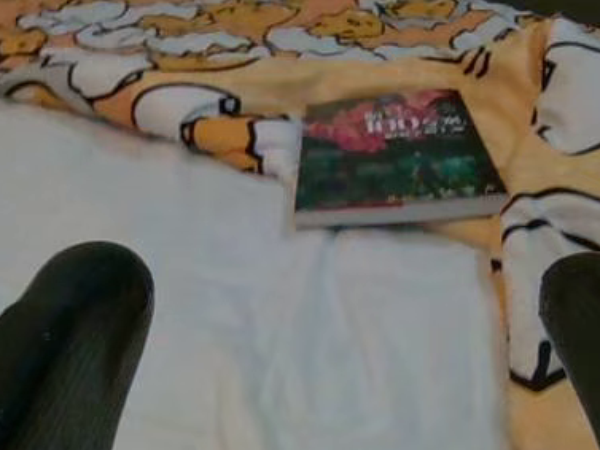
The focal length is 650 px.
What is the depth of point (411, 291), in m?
0.39
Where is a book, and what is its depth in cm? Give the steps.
Pixel: (392, 155)
Edges: (298, 169), (485, 150)
Apparent span = √((485 - 298)² + (169 - 150)²) = 188 px
Actual span ≈ 13.8 cm
Distance from the camera = focal length · actual span / apparent span = 650 · 13.8 / 188 = 47.7 cm
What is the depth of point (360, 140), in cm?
51.3
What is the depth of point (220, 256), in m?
0.42
